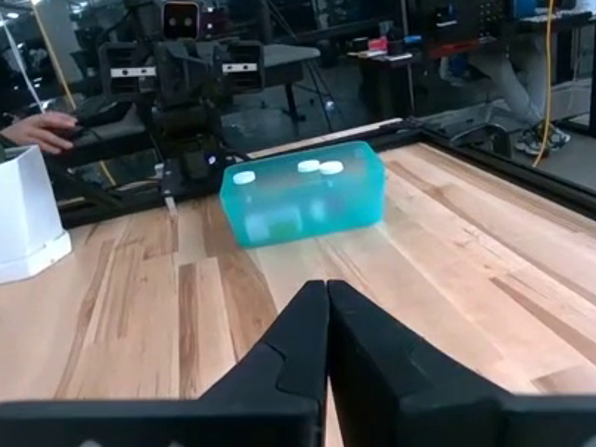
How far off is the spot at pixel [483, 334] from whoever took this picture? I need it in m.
0.341 meters
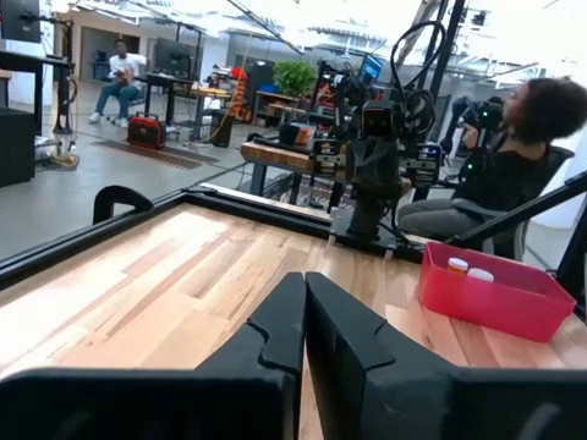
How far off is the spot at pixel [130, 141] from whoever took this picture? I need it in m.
5.251 meters
